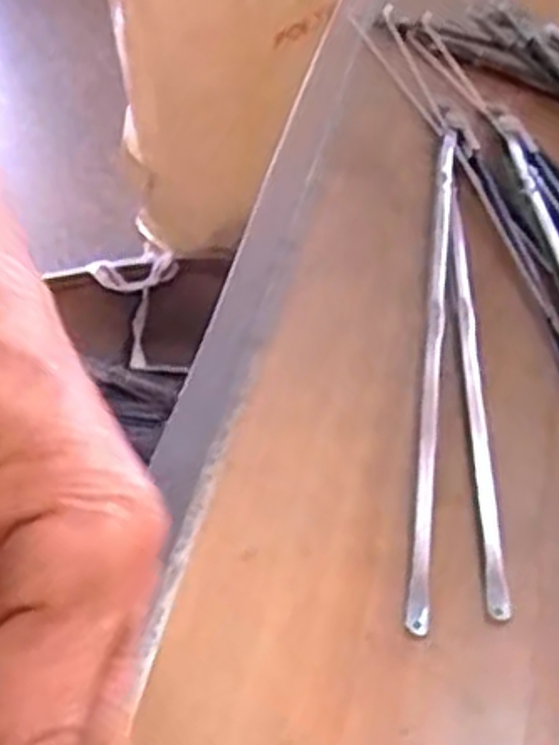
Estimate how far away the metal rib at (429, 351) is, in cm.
28.8
